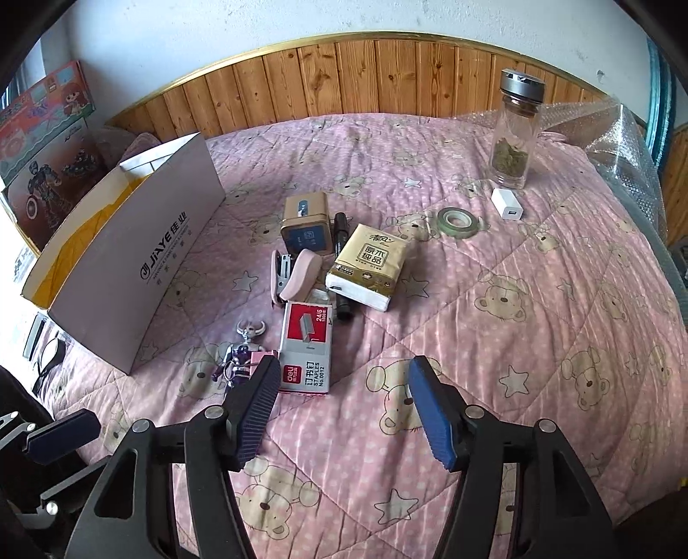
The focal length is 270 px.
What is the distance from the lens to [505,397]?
16.7cm

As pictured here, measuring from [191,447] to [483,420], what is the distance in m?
0.087

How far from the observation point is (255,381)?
91mm

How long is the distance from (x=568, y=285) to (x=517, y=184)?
0.198 meters

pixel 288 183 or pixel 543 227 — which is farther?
pixel 288 183

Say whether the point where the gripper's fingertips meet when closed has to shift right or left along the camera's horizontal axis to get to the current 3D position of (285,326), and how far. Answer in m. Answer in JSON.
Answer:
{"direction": "left", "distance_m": 0.046}

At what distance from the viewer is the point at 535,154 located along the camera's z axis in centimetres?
40.7

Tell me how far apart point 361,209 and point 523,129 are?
0.902 feet

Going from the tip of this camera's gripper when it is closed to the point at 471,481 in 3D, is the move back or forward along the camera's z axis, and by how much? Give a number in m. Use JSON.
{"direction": "back", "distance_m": 0.083}

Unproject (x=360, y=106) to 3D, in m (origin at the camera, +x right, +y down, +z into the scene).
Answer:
(0.042, -0.460, 0.540)

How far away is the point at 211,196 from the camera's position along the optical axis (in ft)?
1.123

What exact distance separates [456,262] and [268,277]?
193 millimetres

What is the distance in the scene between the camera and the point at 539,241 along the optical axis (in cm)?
25.9

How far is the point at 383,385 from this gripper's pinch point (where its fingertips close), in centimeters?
7.4

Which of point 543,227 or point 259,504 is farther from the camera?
point 543,227

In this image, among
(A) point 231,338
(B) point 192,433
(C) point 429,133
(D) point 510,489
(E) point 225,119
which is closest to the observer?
(B) point 192,433

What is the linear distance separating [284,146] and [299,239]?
337mm

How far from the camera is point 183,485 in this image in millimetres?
142

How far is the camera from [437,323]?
0.214 m

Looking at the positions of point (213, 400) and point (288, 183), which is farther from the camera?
point (288, 183)

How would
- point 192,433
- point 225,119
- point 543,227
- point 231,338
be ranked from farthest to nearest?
point 225,119
point 543,227
point 231,338
point 192,433

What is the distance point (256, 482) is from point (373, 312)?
17.1cm

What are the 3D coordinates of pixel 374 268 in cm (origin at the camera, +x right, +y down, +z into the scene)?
(2.5, -1.9, 21.5)

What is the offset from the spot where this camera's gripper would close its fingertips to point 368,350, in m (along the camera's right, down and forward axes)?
(0.019, 0.011, 0.078)

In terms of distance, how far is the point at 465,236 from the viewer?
0.270 metres

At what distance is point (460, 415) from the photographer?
7.2 cm

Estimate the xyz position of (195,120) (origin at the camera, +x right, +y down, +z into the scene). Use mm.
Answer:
(-451, -523, 586)
